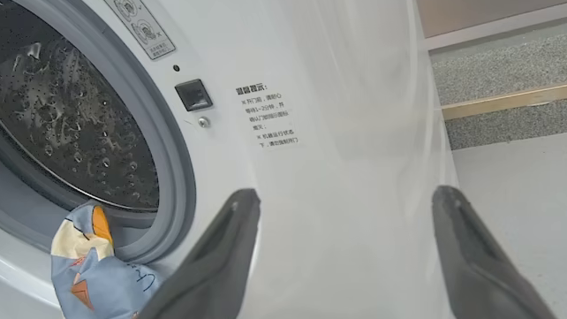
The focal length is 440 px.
Which object has the greater depth, pixel (215, 84) or pixel (513, 293)? Answer in a sentence.
Answer:
Of pixel (215, 84) and pixel (513, 293), the more distant from the viewpoint is pixel (215, 84).
camera to pixel (540, 266) distance pls
In centimetres, please. Answer in a sentence.
Answer:
From where the picture was taken, pixel (540, 266) is about 64.3 centimetres away.
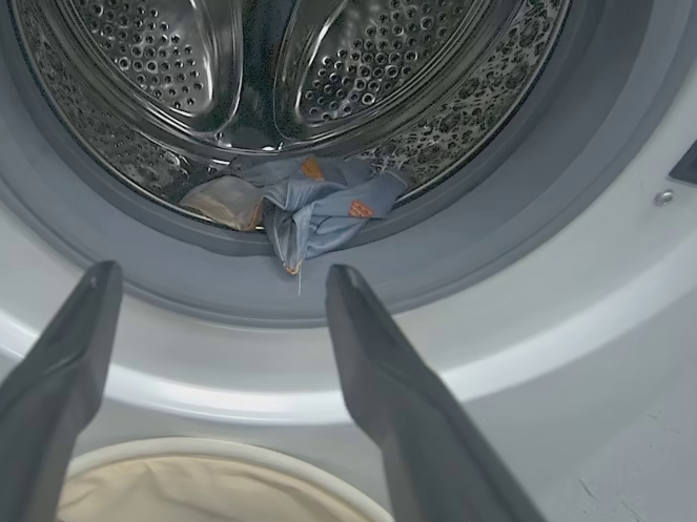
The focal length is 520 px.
Which object has the greater depth, pixel (165, 406) or pixel (581, 132)? Answer in a sentence.
Answer:
Of pixel (165, 406) and pixel (581, 132), the more distant from the viewpoint is pixel (165, 406).
camera to pixel (259, 96) distance pls
In centimetres, please. Answer in a sentence.
Answer:
From where the picture was taken, pixel (259, 96) is about 59.3 centimetres away.
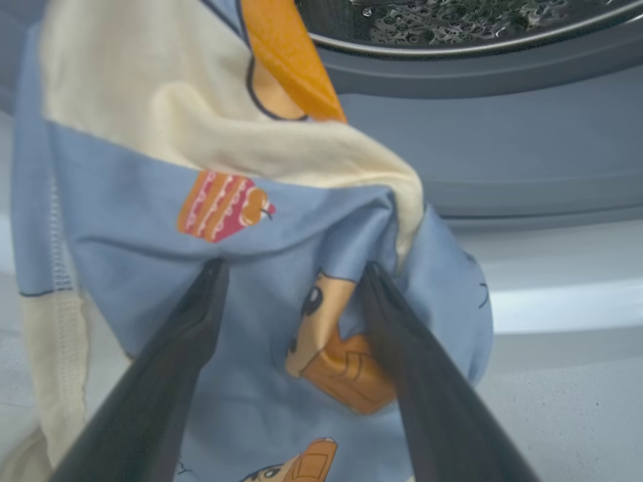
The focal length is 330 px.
Which object has the greater depth, pixel (629, 298) or pixel (618, 52)? Answer in a sentence.
Answer:
Of pixel (629, 298) and pixel (618, 52), the more distant from the viewpoint is pixel (629, 298).
camera to pixel (521, 291) distance pls
In centimetres, please. Answer in a sentence.
Answer:
From where the picture was taken, pixel (521, 291) is about 17.3 centimetres away.
